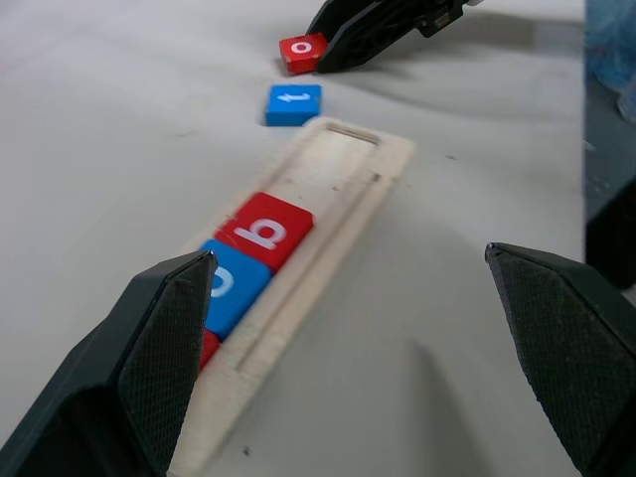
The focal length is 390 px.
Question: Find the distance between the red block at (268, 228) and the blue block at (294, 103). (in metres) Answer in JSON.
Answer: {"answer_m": 0.093}

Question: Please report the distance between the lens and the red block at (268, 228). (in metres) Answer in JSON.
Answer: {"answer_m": 0.156}

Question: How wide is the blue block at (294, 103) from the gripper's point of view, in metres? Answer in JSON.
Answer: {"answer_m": 0.029}

